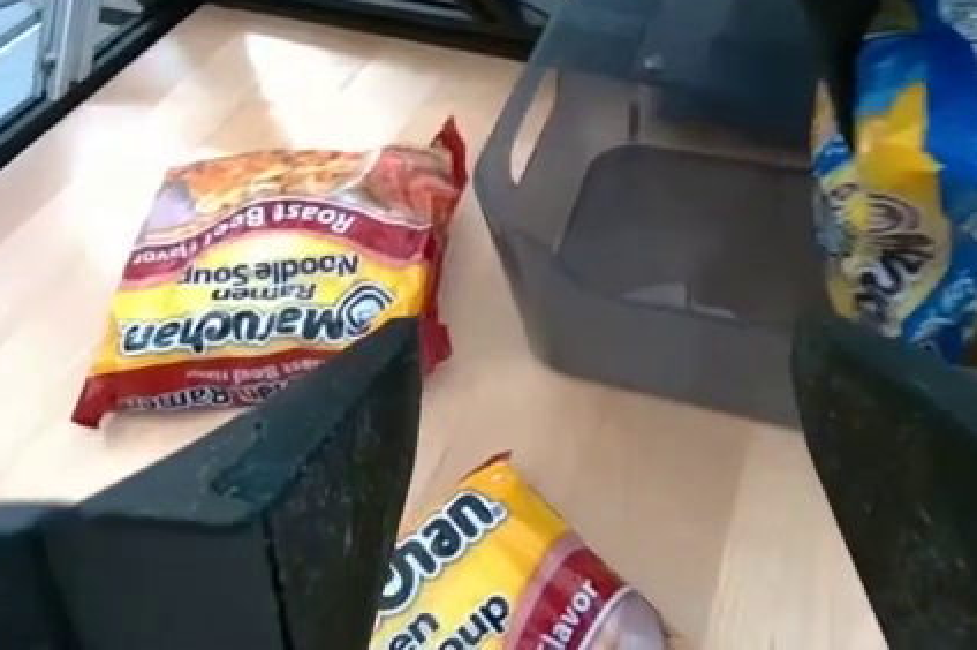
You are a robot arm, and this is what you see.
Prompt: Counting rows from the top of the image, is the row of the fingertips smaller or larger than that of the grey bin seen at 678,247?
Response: larger

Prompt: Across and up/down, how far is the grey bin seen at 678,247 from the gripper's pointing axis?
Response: right by 5.1 cm; down by 5.4 cm

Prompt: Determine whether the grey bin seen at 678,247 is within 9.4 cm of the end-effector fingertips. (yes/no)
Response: no

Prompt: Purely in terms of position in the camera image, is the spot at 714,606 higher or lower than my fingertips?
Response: lower

